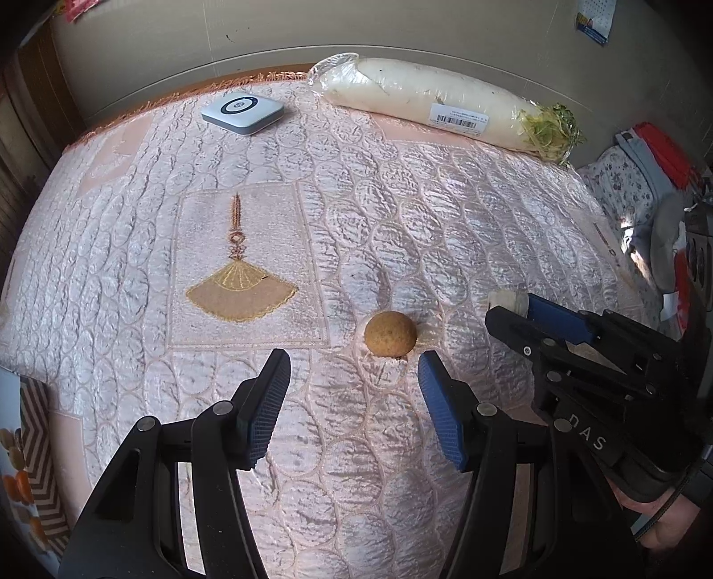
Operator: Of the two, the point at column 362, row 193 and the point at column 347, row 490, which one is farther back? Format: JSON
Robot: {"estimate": "point at column 362, row 193"}
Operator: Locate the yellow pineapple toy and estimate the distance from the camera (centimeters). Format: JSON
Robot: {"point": null, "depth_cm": null}
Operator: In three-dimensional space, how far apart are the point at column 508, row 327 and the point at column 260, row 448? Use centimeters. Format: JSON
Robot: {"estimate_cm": 13}
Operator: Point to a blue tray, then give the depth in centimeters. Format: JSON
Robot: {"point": null, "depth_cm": null}
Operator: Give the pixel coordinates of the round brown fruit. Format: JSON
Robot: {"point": [391, 334]}
